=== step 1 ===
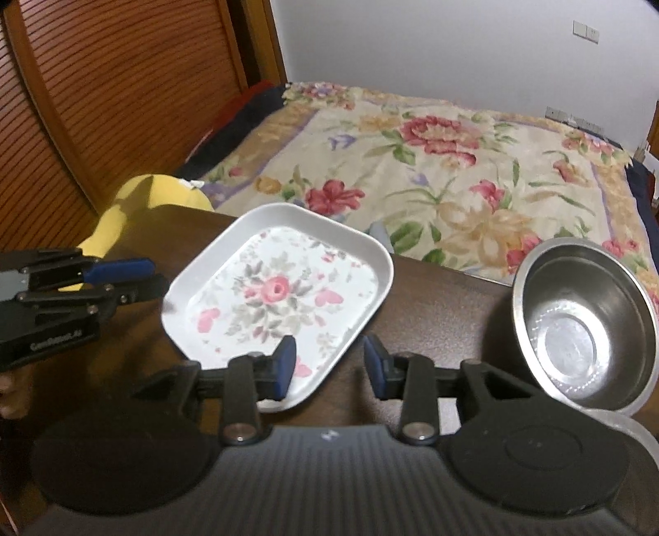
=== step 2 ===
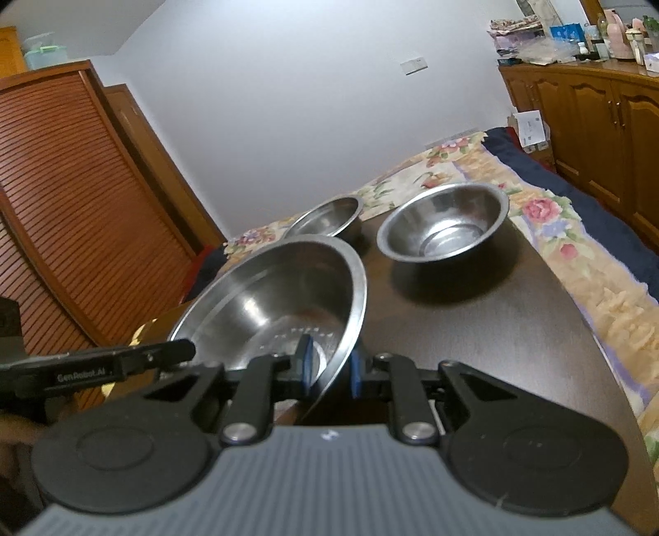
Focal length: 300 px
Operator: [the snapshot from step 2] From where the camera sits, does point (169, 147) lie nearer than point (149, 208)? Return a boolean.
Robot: false
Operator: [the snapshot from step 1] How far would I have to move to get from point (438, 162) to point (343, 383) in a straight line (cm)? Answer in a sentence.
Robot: I get 71.3 centimeters.
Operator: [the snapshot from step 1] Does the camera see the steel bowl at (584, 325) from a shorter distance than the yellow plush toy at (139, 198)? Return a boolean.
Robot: true
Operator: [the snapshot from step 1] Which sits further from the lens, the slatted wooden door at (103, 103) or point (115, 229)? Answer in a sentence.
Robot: It would be the slatted wooden door at (103, 103).
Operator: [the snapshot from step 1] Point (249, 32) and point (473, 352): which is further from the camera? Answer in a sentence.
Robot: That would be point (249, 32).
